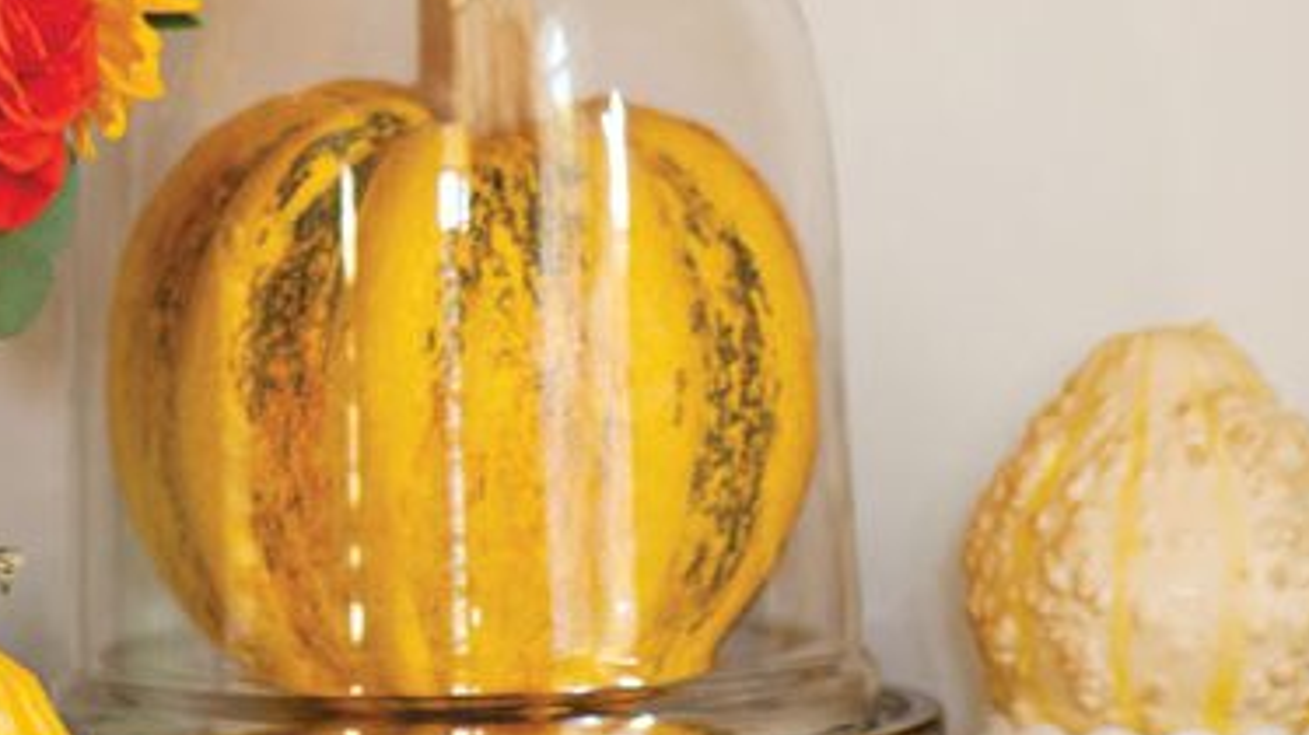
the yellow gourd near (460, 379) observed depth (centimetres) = 126
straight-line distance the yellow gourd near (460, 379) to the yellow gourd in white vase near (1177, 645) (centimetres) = 19
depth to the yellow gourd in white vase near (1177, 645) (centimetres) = 131
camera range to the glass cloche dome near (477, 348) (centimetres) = 127
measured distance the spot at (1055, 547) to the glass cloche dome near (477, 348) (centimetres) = 16
